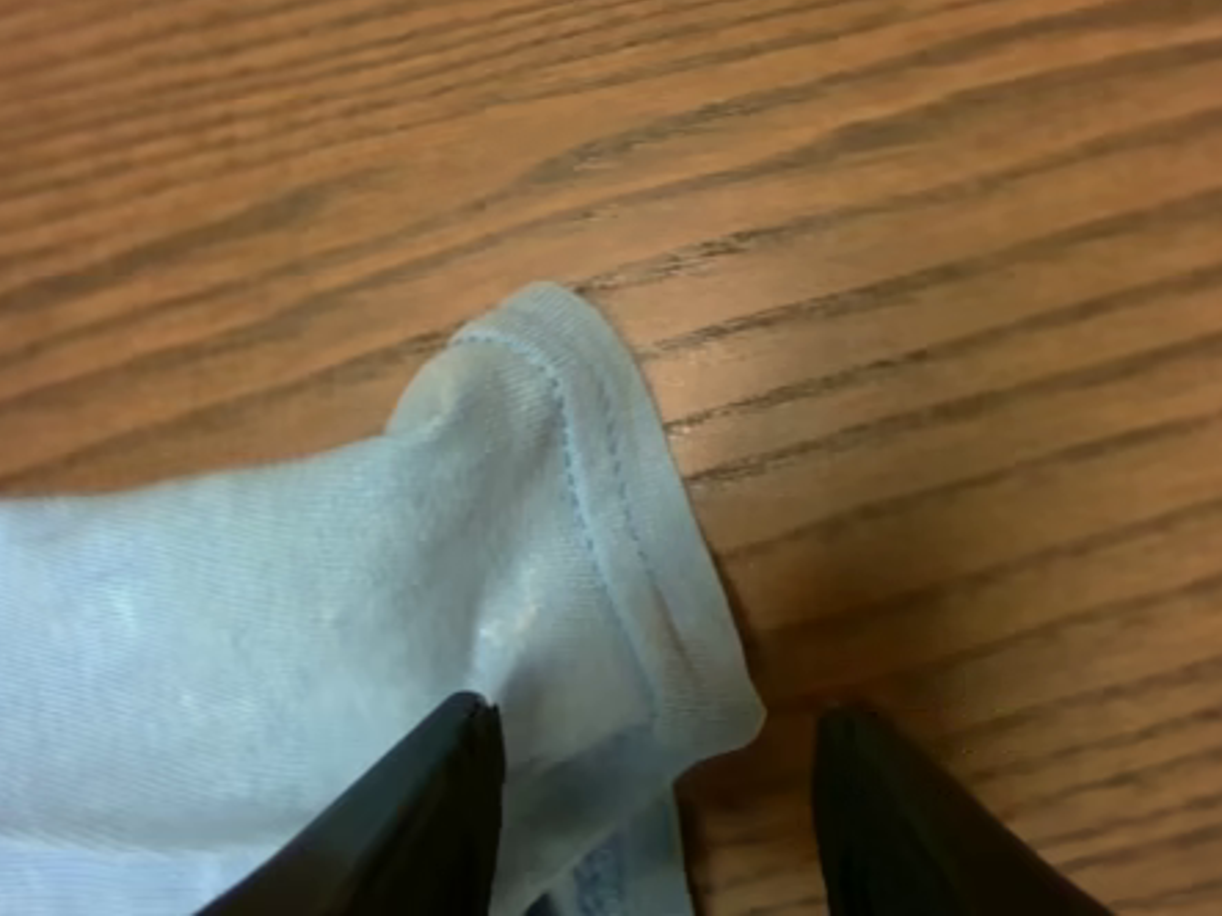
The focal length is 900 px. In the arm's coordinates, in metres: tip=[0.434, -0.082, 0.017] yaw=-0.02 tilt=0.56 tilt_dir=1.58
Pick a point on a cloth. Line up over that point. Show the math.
Cloth: at (106, 677)
Going straight down, the gripper lands at: (656, 706)
Gap right in the image: about -0.077 m
Gap up in the image: about 0.001 m
Image right, in the arm's axes = (cos(yaw), sin(yaw)) = (cos(-0.02), sin(-0.02)) = (1.000, -0.020)
Image up, in the arm's axes = (-sin(yaw), cos(yaw)) = (0.020, 1.000)
Move = gap right * image right + gap up * image up = -0.077 * (1.000, -0.020) + 0.001 * (0.020, 1.000) = (-0.077, 0.003) m
Target = tip + move = (0.434, -0.082) + (-0.077, 0.003) = (0.357, -0.079) m
Length of the move = sqrt((-0.077)^2 + 0.003^2) = 0.077 m
Lined up before moving (within 0.02 m)? 0.077 >= 0.02, so no
